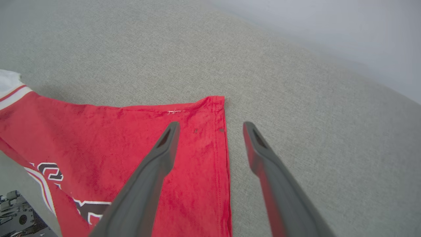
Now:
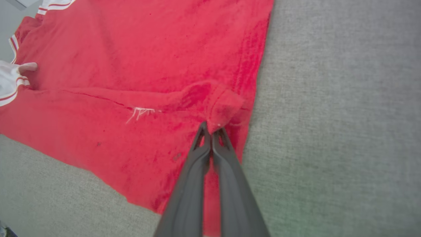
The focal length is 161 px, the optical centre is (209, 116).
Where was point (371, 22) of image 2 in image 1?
[332, 191]
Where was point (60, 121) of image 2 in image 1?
[118, 152]
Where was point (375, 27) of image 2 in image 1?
[332, 195]
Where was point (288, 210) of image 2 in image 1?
out of view
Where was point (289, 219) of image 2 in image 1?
out of view
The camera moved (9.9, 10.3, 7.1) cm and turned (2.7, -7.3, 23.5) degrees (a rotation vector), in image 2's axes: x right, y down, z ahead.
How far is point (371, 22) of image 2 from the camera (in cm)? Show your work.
Match in image 1: (332, 191)
Lens distortion: too large to triangulate
Depth by eye ≈ 11.7 cm
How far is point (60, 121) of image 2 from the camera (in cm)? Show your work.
Match in image 1: (118, 152)
Lens distortion: too large to triangulate
Depth by eye ≈ 17.7 cm
